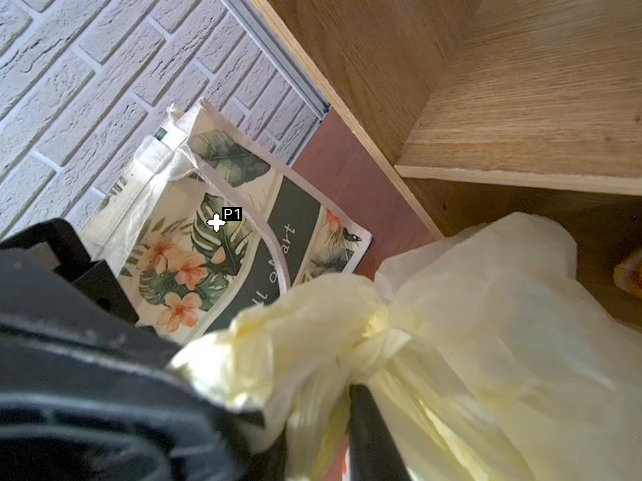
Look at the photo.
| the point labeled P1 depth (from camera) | 32 cm. |
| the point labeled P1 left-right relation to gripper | Left. |
